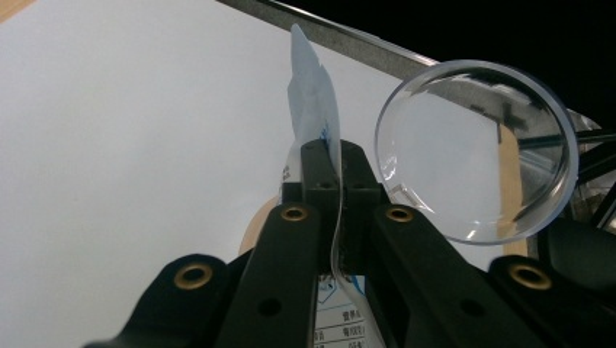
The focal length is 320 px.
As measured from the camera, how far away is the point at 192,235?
235 mm

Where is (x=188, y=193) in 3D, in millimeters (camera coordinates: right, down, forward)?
(-94, 16, 250)

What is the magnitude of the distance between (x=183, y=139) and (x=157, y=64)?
0.093 m

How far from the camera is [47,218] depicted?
0.714ft

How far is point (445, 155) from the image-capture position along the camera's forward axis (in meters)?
0.339

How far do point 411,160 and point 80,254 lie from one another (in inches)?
11.54

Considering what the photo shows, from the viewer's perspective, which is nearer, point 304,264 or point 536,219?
point 304,264

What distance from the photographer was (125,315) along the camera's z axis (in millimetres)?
201

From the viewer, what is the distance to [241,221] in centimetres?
24.9

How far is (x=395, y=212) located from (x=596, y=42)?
54.35 inches

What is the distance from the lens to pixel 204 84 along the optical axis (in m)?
0.307

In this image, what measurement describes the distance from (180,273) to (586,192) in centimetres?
175.5

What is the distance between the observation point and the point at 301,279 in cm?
5.8

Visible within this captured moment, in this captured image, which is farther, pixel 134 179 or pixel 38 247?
pixel 134 179

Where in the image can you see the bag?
[313, 102]

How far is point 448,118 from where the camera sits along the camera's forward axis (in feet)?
1.214

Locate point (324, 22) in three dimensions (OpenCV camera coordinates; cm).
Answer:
(7.8, -64.1, 132.9)

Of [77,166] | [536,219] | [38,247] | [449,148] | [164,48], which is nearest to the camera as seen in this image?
[536,219]
